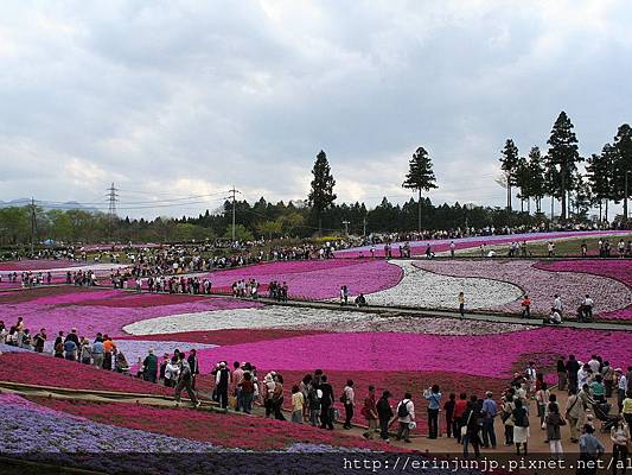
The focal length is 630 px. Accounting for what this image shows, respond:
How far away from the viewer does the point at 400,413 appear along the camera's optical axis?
18513mm

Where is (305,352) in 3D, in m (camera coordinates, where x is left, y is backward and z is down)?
(0.54, -31.98, 5.78)

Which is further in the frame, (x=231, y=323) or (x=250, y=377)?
(x=231, y=323)

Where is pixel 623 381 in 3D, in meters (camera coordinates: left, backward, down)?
(-10.02, -20.66, 4.70)

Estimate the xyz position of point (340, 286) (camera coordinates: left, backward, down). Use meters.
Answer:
(-2.04, -51.81, 4.03)

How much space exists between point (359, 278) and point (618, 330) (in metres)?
25.6

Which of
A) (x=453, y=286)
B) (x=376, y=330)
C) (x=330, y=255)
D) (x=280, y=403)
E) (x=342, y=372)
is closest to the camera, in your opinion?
(x=280, y=403)

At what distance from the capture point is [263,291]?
2182 inches

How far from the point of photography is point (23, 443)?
12.3 meters

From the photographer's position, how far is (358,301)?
148 ft

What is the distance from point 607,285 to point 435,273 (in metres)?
14.4

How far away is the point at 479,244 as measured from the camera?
218 ft

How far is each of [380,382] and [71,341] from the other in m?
12.9

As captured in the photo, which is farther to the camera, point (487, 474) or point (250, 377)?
point (250, 377)

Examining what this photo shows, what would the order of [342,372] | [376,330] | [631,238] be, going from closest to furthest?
[342,372] → [376,330] → [631,238]

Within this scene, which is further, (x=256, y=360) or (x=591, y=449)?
(x=256, y=360)

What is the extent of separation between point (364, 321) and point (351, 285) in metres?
12.3

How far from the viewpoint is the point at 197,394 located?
21878 mm

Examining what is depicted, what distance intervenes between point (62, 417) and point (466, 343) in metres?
22.6

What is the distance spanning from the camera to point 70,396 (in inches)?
735

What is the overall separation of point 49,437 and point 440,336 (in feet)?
82.3

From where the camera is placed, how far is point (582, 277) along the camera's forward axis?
43326 mm

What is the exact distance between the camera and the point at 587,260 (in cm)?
4707
